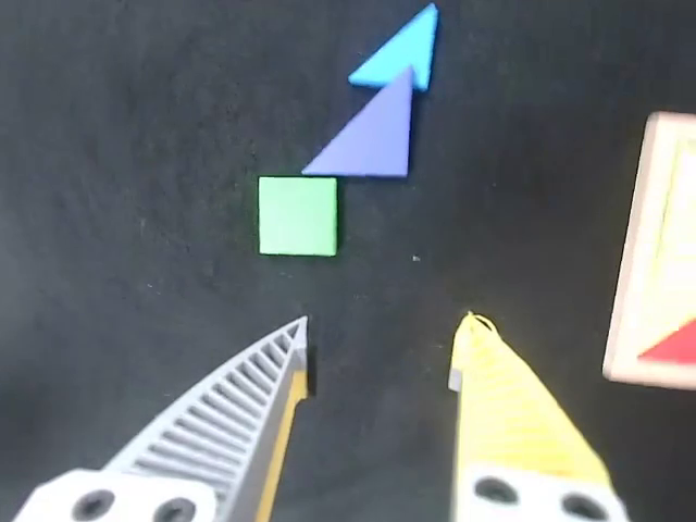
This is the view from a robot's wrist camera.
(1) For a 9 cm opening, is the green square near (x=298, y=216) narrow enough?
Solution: Yes.
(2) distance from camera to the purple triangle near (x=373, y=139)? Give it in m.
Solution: 0.219 m, roughly.
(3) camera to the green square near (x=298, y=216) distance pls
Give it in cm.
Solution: Looks like 22.3 cm.
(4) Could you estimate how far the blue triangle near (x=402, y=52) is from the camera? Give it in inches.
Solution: Around 8.5 in.
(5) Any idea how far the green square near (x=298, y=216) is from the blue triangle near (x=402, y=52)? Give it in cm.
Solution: Looks like 8.5 cm.
